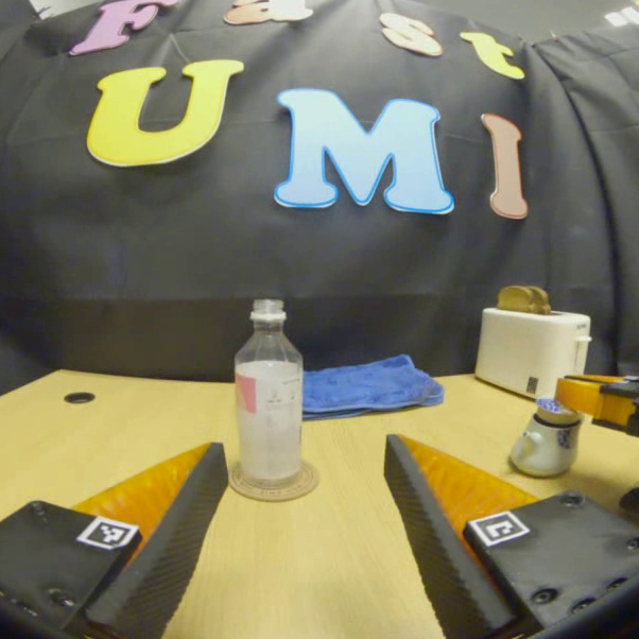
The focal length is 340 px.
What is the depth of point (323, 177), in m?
0.646
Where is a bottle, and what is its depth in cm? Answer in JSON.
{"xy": [265, 359], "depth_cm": 29.4}
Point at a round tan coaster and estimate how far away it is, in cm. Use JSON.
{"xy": [298, 486], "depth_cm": 31.1}
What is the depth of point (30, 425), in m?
0.374
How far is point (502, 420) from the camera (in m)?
0.439
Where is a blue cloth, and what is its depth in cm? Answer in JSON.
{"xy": [378, 385], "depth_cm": 58.3}
